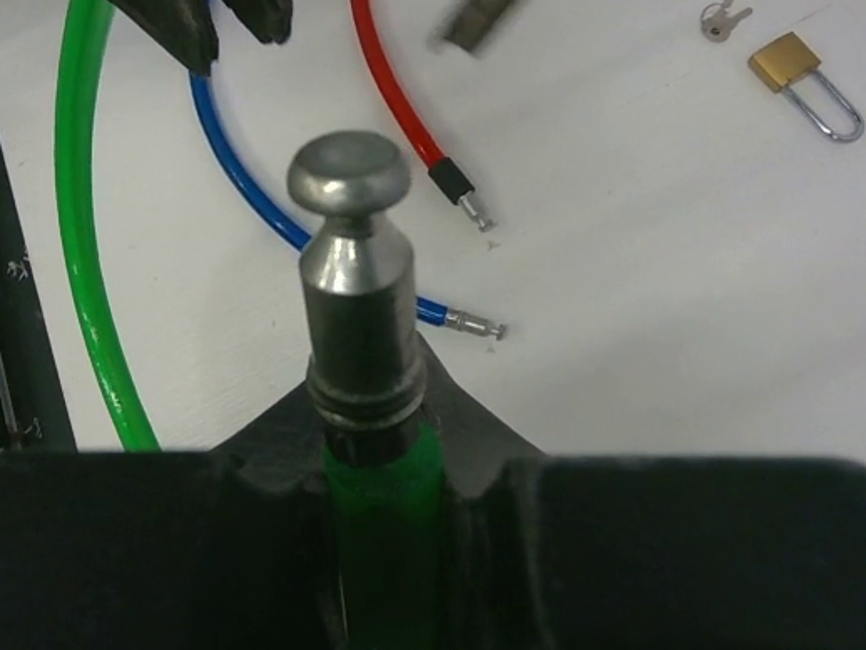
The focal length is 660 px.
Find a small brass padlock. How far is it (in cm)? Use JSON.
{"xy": [786, 60], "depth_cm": 37.8}
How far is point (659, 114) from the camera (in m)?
0.391
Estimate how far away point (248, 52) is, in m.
0.448
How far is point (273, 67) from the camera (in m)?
0.441
